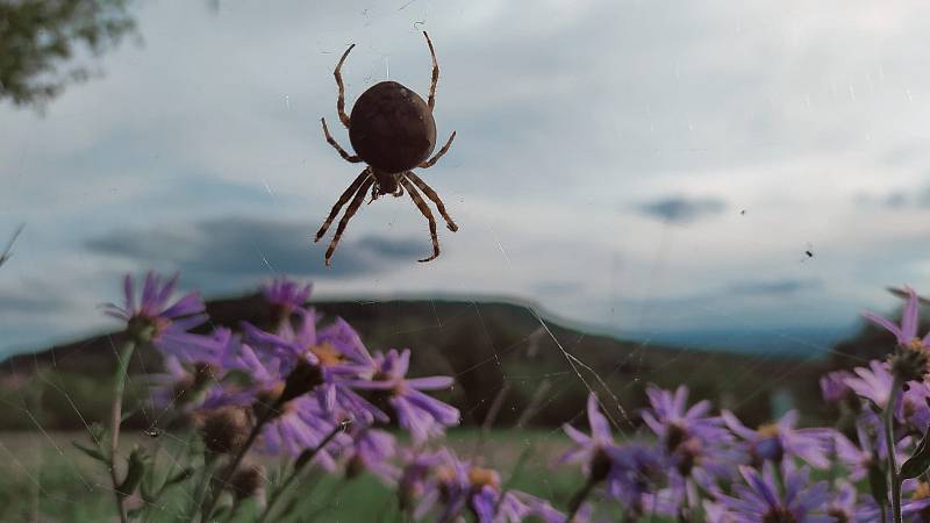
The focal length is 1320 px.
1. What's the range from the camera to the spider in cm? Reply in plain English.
16.7 cm from the camera.
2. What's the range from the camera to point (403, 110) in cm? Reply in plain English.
16.0 cm from the camera.
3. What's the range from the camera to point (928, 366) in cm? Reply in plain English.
12.6 cm from the camera.
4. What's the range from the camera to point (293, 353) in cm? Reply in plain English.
11.9 cm from the camera.
